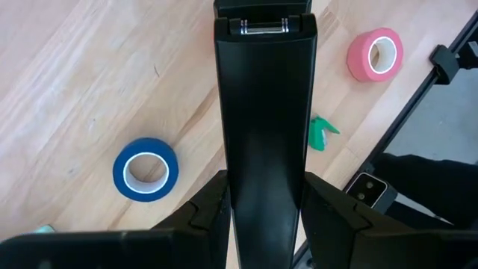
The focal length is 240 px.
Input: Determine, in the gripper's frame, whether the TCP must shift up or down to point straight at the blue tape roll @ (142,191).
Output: down
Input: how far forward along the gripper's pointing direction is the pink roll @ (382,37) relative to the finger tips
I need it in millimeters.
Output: ~208 mm
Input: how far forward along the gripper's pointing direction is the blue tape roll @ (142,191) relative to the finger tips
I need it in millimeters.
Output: ~101 mm
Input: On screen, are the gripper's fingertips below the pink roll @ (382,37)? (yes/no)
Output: yes
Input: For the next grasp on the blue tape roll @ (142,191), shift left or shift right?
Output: left
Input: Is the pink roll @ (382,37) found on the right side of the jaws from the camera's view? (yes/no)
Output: yes
